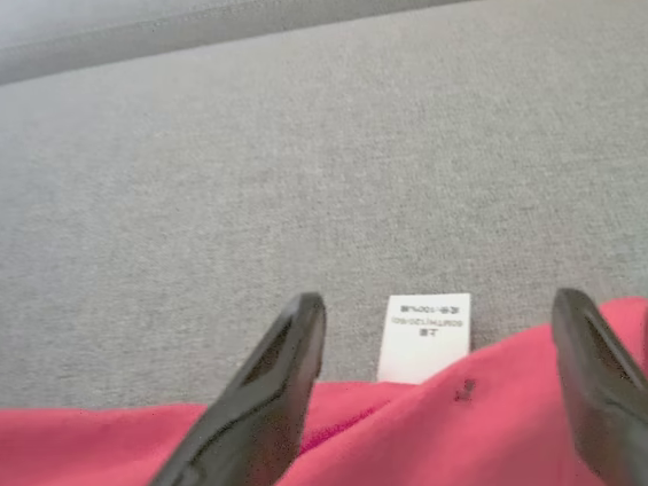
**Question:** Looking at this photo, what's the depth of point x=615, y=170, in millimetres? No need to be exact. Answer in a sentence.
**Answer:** The distance from the camera to point x=615, y=170 comes out to 201mm.

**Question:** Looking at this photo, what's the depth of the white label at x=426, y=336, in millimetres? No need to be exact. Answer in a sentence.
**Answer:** The distance from the camera to the white label at x=426, y=336 comes out to 171mm.

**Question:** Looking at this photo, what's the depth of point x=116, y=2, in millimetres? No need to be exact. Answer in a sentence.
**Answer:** The distance from the camera to point x=116, y=2 comes out to 539mm.

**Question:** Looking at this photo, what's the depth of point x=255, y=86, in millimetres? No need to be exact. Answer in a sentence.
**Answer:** The distance from the camera to point x=255, y=86 comes out to 302mm.

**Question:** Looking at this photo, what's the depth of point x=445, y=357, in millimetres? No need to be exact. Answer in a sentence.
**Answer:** The distance from the camera to point x=445, y=357 comes out to 164mm.

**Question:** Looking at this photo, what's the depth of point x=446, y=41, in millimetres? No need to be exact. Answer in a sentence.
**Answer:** The distance from the camera to point x=446, y=41 comes out to 291mm.

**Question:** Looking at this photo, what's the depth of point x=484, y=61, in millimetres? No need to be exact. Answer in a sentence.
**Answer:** By my estimate, point x=484, y=61 is 270mm from the camera.

